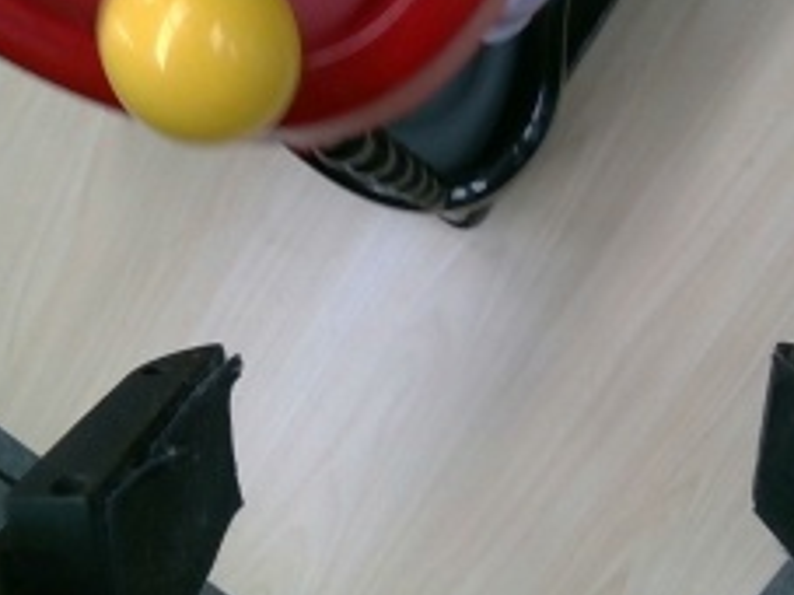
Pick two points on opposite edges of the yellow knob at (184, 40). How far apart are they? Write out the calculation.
Physical span ≈ 3.0 cm
Opposite edges: (99, 40), (299, 40)
Apparent span = 299 - 99 = 200 px
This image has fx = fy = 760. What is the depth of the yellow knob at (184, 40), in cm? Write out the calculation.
Distance from the camera = focal length · physical span / apparent span = 760 · 3.0 / 200 = 11.4 cm
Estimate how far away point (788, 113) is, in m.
0.418
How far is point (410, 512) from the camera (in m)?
0.479
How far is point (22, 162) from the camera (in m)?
0.497
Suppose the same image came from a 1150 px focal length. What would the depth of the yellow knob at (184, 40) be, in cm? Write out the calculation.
Distance from the camera = focal length · physical span / apparent span = 1150 · 3.0 / 200 = 17.2 cm
